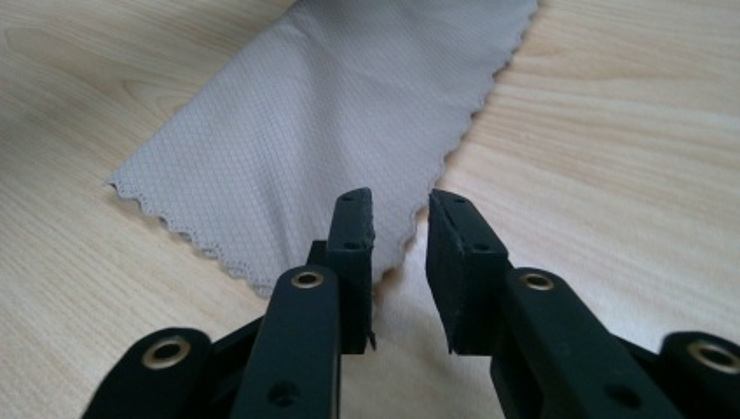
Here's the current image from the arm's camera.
Checking: how far is the cloth located at column 348, row 114 from my camera right now?
181mm

From where this photo was taken, how far away is the spot at column 318, row 91?
192mm

Which of the two, the spot at column 391, row 299 or the spot at column 503, row 358, is further from the camera?
The spot at column 391, row 299

Camera-wise, the spot at column 54, row 315 or the spot at column 232, row 374, which is closer?
The spot at column 232, row 374

Assess if the spot at column 68, row 53 is at a larger distance from the camera than the spot at column 288, row 166. Answer yes or no.
Yes

What's the straight distance from the spot at column 318, row 91 over to the cloth located at column 348, row 114?
24mm

Any idea how far the spot at column 288, row 166 is from the spot at column 54, row 315?
101mm

What distance is there between the spot at column 503, row 358 and the spot at column 232, row 374?
49mm

